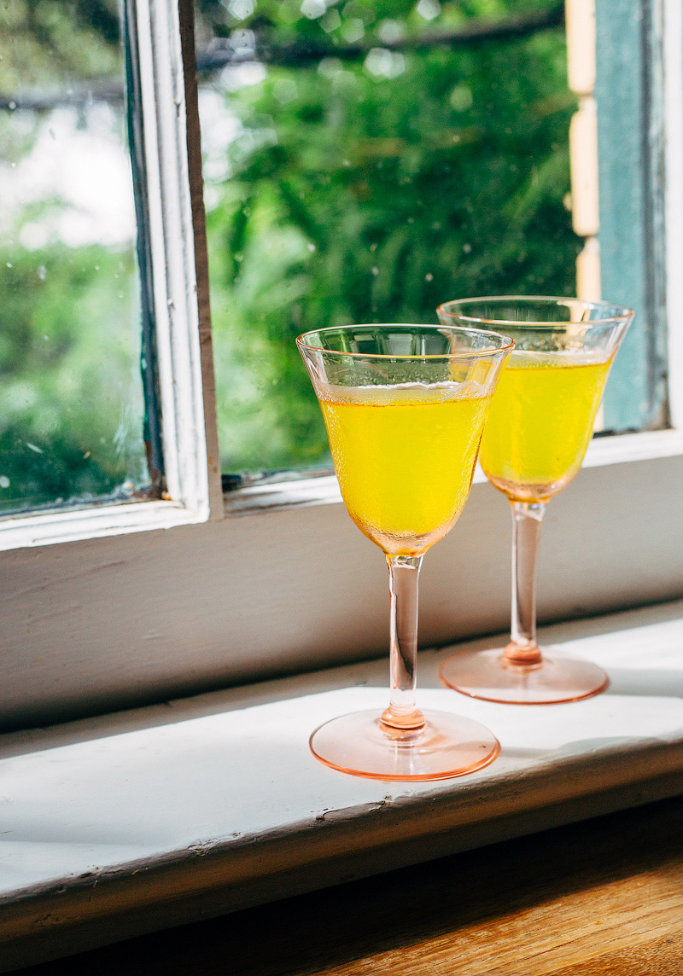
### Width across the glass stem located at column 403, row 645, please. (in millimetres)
9 mm

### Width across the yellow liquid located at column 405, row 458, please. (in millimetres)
57 mm

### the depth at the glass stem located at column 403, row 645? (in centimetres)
50.5 cm

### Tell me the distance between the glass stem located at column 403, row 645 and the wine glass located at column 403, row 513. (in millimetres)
50 mm

